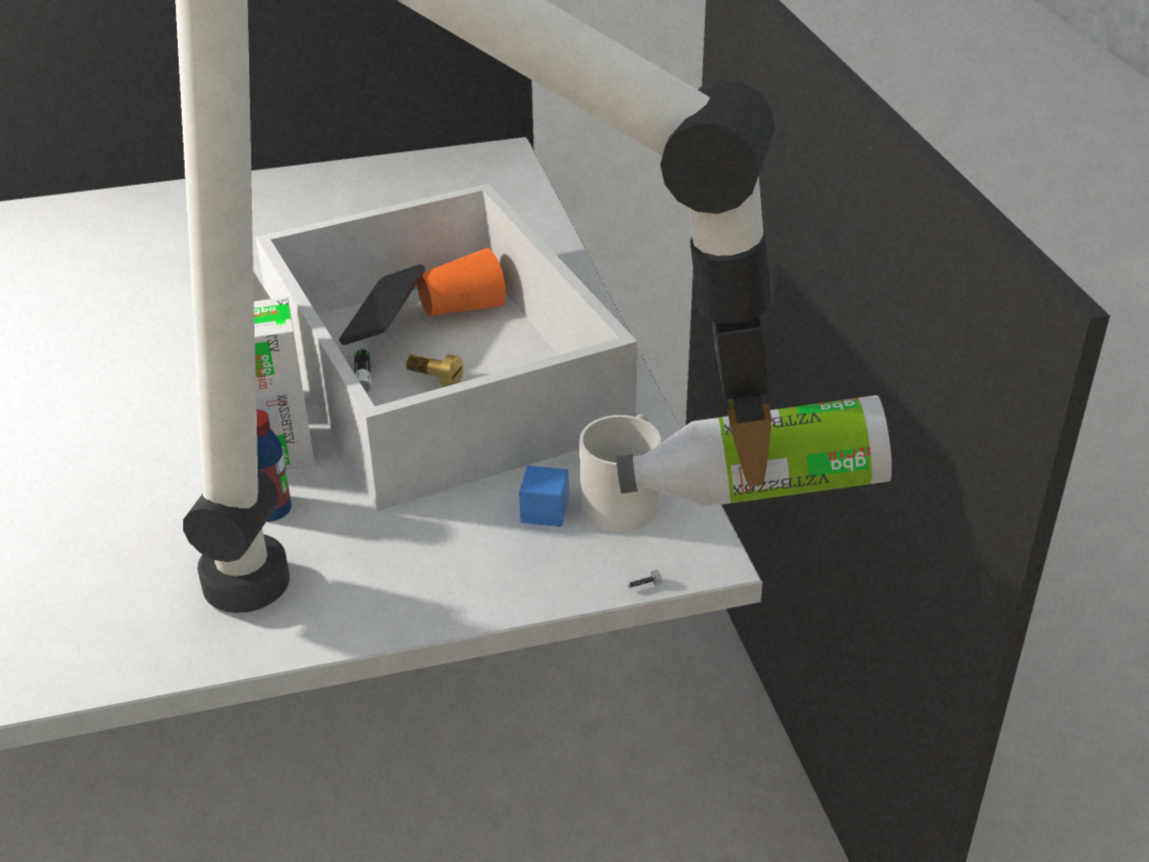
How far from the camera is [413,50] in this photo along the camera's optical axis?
78.83 inches

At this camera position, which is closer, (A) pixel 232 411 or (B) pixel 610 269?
(A) pixel 232 411

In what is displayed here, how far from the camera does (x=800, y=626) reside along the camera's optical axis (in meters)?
2.13

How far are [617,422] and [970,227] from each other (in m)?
0.41

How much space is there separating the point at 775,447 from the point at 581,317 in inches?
20.89

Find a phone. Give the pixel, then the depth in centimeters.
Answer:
(382, 305), 163.7 centimeters

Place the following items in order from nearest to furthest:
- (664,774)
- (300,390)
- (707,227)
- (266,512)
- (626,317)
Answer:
(707,227) < (266,512) < (300,390) < (664,774) < (626,317)

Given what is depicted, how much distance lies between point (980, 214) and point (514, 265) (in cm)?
57.3

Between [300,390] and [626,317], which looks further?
[626,317]

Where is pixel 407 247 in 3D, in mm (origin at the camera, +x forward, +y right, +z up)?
(1733, -208, 228)

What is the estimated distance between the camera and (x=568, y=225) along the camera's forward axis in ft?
6.26

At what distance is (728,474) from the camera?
106.4 centimetres

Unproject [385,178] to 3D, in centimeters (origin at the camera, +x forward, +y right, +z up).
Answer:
(202.4, -27.5, 36.7)

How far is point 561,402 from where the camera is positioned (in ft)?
4.80

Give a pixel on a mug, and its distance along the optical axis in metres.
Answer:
(603, 477), 1.365 metres

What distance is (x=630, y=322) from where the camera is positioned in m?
3.27

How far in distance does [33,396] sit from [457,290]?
1.656 feet

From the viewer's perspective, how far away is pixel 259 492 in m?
1.28

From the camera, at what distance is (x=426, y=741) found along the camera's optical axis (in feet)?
7.48
